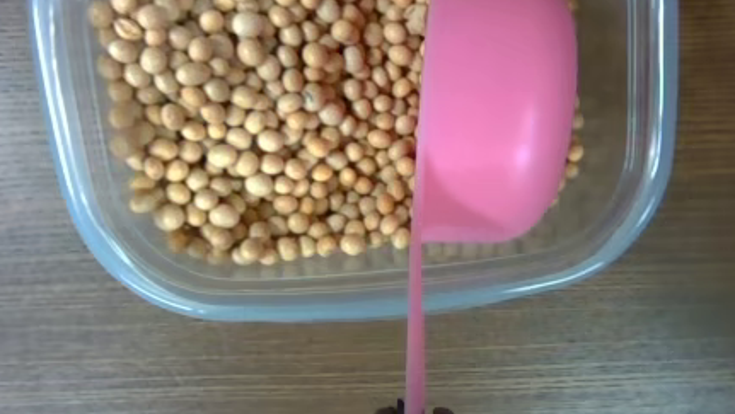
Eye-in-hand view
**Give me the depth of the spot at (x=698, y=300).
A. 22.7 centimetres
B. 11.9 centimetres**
A

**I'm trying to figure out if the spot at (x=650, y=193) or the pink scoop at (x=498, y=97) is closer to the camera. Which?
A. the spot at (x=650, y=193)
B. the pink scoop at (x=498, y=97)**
B

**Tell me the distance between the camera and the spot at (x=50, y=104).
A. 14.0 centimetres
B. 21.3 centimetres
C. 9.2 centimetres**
A

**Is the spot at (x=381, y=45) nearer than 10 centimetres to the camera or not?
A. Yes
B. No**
B

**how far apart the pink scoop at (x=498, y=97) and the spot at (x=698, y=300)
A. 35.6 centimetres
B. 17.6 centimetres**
B

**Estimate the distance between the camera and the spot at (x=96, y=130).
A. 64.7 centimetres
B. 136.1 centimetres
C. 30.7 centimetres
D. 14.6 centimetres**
D

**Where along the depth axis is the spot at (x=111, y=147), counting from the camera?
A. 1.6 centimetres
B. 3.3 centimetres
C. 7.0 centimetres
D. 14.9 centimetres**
D

